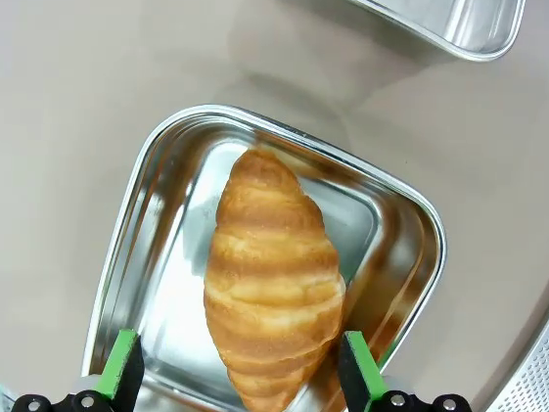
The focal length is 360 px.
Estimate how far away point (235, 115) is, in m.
0.12
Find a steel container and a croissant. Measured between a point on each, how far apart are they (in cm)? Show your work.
Steel container: at (139, 238), depth ≈ 15.6 cm
Croissant: at (272, 277), depth ≈ 14.9 cm
Difference across the image ≈ 6.2 cm
Depth difference = 15.6 - 14.9 = 0.7 cm
Straight-line distance = √(difference across the image² + depth difference²) = √(6.2² + 0.7²) = 6.2 cm
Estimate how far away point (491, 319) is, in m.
0.19
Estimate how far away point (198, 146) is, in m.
0.17
